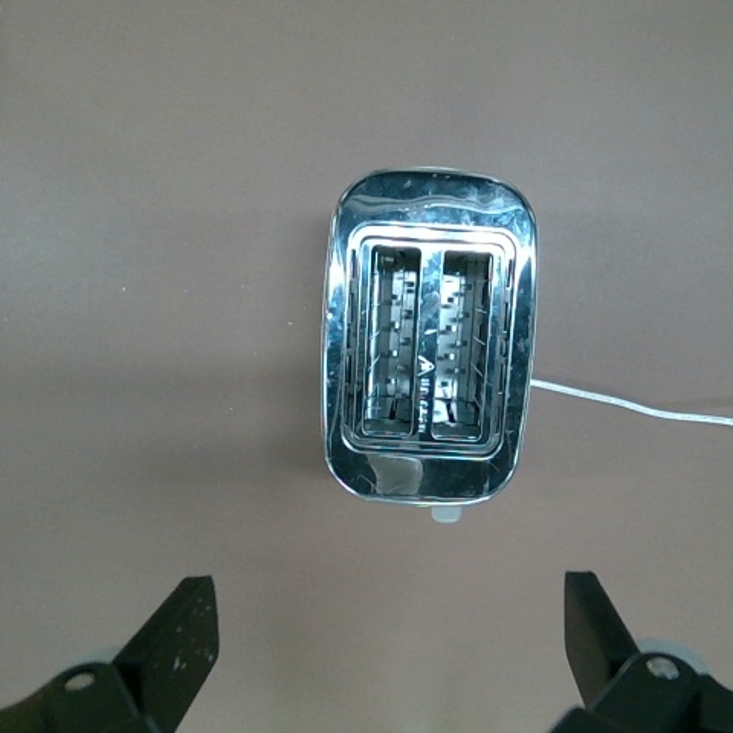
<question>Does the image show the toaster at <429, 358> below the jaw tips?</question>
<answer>no</answer>
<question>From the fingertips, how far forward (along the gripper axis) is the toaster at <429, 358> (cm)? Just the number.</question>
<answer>27.9</answer>
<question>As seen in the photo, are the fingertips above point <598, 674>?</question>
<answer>yes</answer>
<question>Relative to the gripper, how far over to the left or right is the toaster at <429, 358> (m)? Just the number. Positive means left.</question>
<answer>-0.014</answer>
